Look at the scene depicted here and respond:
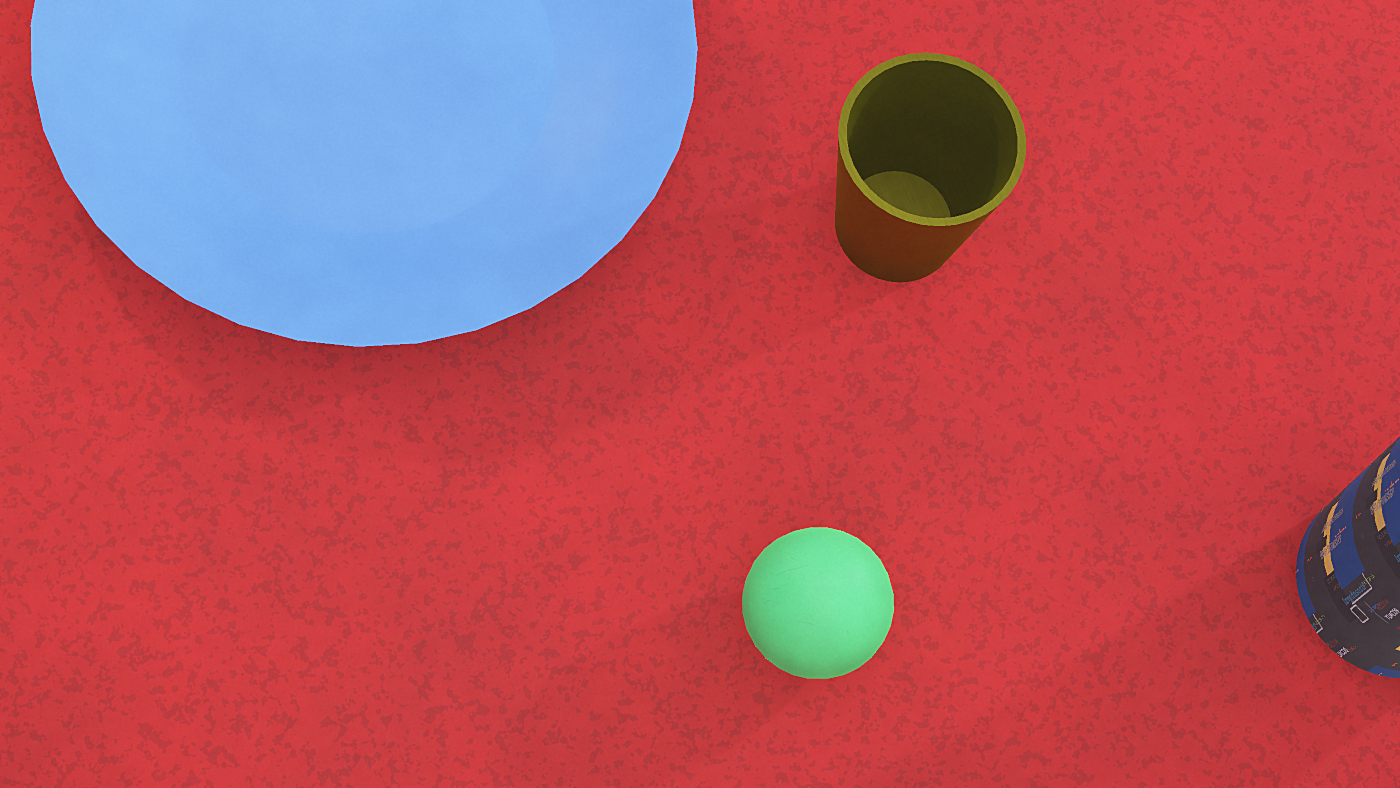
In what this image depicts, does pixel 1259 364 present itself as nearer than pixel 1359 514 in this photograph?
No

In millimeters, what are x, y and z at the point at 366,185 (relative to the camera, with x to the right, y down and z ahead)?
(-124, -78, 1016)

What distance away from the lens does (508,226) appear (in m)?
1.011

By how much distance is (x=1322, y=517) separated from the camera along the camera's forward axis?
98.4cm

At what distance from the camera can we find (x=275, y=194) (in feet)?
3.319

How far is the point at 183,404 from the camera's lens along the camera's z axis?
3.232 ft

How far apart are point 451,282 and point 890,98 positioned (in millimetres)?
173

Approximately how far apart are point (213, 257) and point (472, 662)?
17.5cm

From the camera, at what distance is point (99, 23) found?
39.98 inches

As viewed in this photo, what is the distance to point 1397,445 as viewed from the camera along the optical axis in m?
0.911

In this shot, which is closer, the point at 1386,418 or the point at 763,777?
the point at 763,777

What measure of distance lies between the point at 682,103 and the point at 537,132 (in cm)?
5.7

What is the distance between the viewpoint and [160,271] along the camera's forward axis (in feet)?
3.200

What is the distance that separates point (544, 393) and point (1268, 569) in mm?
274

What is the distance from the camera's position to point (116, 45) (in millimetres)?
1017

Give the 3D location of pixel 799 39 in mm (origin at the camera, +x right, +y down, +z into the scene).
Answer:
(39, -138, 1059)
